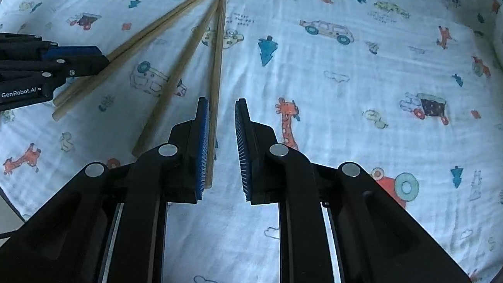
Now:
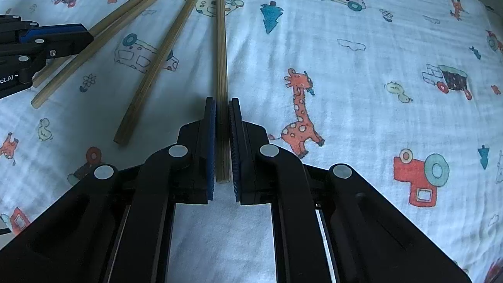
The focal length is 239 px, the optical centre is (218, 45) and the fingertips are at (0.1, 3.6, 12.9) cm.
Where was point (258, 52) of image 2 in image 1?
[253, 83]
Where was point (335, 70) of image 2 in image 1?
[319, 99]
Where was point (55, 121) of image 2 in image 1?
[76, 135]
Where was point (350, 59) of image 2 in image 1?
[333, 90]
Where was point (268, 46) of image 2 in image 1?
[263, 78]
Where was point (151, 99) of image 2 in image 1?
[163, 120]
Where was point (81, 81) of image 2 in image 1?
[100, 101]
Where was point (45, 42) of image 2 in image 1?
[66, 62]
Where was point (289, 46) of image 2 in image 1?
[280, 78]
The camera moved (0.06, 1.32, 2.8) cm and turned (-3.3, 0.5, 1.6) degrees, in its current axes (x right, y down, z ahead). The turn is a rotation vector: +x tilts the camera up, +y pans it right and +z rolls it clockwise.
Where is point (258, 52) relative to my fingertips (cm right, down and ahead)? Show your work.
Match in image 1: (253, 83)
Lens distortion: small
Without the rotation = (253, 83) rotated by (3.3, -0.5, -1.6) degrees = (251, 68)
Parallax in y = 68 − 52 = 16 px
Pixels from centre = 68 − 45 = 23 px
Depth = (focal length × move down − pixels from centre × move ahead) / parallax = (239 × 1.32 − 23 × 2.8) / 16 = (315.48 − 64.4) / 16 = 251.08 / 16 = 15.7 cm
Right of the camera = (x − centre x) × depth / focal length = (258 − 218) × 15.7 / 239 = 2.6 cm
Down from the camera = (y − centre y) × depth / focal length = (52 − 45) × 15.7 / 239 = 0.5 cm
From the fingertips = (right, down, depth) − fingertips = (2.6, 0.5, 15.7) − (0.1, 3.6, 12.9) = (2.5, -3.1, 2.8) cm
Between the fingers? no
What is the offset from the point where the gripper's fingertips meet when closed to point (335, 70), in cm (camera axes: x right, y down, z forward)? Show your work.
Match in image 1: (319, 99)
Lens distortion: significant, but it mostly cancels in the depth
Without the rotation = (319, 99) rotated by (3.3, -0.5, -1.6) degrees = (317, 82)
Parallax in x = 317 − 335 = -18 px
Pixels from centre = 317 − 218 = 99 px
Depth = (focal length × move right − pixels from centre × move ahead) / parallax = (239 × 0.06 − 99 × 2.8) / (-18) = (14.34 − 277.2) / (-18) = -262.86 / (-18) = 14.6 cm
Right of the camera ≈ 7.9 cm
Down from the camera ≈ 1.7 cm
From the fingertips = (right, down, depth) − fingertips = (7.9, 1.7, 14.6) − (0.1, 3.6, 12.9) = (7.8, -1.9, 1.7) cm
Between the fingers? no
